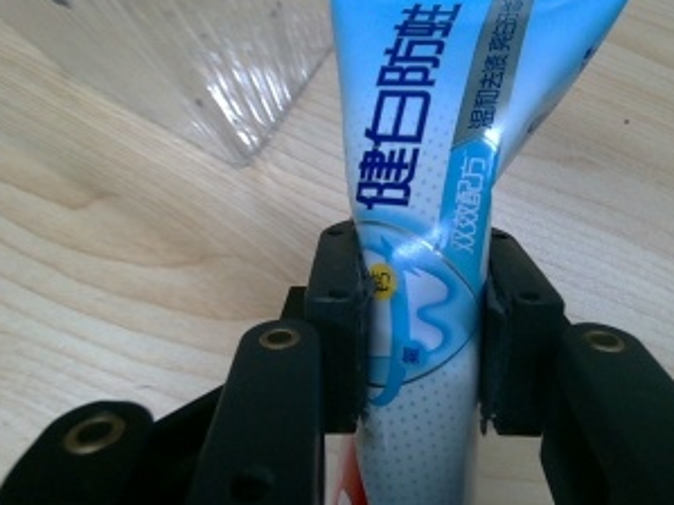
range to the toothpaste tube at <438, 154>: 3 inches
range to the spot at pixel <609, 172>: 7 inches
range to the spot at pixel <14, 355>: 7 inches
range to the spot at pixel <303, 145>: 8 inches
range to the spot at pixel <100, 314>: 7 inches
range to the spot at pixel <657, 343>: 6 inches
